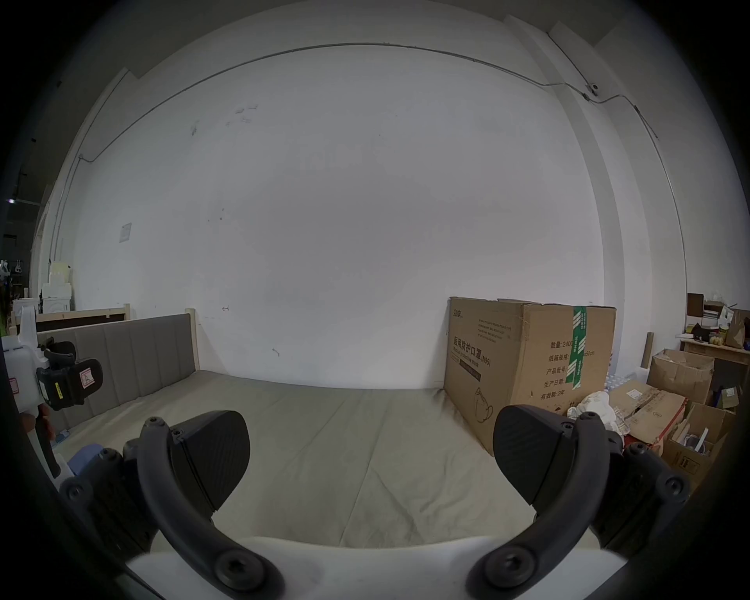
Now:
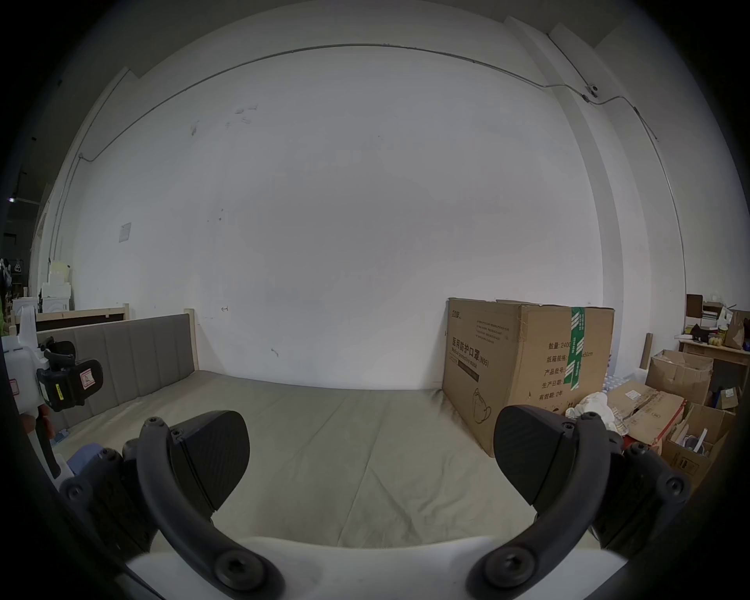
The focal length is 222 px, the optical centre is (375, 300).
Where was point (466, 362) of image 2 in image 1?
[468, 361]
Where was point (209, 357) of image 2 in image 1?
[210, 356]
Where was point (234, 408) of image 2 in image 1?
[234, 407]
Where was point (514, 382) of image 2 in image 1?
[516, 381]
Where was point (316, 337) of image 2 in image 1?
[317, 336]
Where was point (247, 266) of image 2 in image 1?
[248, 265]
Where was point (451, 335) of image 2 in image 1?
[453, 334]
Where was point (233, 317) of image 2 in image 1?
[233, 317]
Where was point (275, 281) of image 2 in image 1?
[276, 280]
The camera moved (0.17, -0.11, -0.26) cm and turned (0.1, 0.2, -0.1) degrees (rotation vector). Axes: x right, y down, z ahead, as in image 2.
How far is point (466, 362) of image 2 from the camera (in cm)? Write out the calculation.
Match in image 1: (468, 361)
Lens distortion: too large to triangulate
Estimated depth ~ 85.0 cm
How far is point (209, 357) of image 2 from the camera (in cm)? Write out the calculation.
Match in image 1: (210, 356)
Lens distortion: too large to triangulate
Estimated depth ~ 111.0 cm
